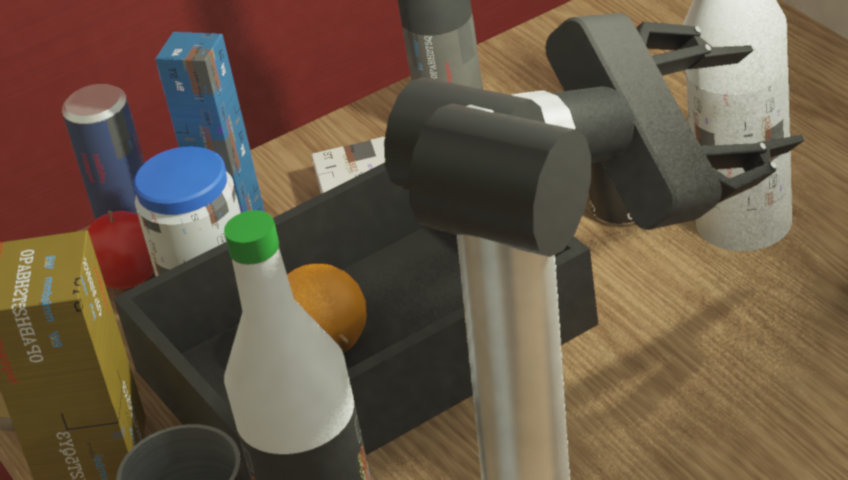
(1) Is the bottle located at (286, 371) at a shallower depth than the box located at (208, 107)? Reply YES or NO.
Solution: YES
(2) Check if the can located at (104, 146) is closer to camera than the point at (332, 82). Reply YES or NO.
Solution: YES
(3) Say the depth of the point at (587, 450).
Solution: Approximately 1.41 m
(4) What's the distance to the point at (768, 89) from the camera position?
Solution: Approximately 1.47 m
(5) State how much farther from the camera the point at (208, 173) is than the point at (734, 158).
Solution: Approximately 0.20 m
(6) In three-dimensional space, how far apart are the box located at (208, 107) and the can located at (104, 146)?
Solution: Approximately 0.11 m
